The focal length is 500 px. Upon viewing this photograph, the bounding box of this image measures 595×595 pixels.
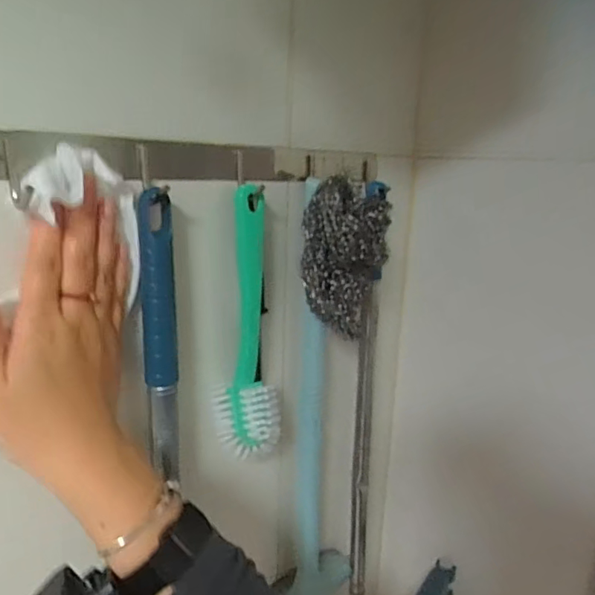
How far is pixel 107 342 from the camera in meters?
0.311

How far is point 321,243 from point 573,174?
0.337 meters

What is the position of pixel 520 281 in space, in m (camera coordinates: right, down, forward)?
(0.278, -0.020, 0.624)

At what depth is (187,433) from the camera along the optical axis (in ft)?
1.325

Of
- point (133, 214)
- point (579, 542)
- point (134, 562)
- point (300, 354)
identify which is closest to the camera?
point (134, 562)

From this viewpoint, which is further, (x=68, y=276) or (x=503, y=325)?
(x=503, y=325)

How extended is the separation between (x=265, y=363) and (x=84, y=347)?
20.2 cm

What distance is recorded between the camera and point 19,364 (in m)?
0.267

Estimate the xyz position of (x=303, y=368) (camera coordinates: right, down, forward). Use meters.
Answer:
(0.005, 0.067, 0.470)

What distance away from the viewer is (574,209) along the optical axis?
554mm

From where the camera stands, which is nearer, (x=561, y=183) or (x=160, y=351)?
(x=160, y=351)

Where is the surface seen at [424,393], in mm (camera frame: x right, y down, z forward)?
(183, 139, 723)

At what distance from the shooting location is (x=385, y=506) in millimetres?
667

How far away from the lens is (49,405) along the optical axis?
0.884ft

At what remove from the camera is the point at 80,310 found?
29.5 centimetres

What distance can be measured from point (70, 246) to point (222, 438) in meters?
0.192

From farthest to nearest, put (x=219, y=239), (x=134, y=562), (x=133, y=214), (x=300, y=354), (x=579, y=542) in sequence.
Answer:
(x=579, y=542), (x=300, y=354), (x=219, y=239), (x=133, y=214), (x=134, y=562)

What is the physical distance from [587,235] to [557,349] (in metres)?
0.125

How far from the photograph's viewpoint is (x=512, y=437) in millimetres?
594

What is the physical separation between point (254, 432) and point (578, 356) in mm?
342

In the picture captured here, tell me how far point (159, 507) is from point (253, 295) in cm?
16.5

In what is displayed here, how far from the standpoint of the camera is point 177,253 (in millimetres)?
378
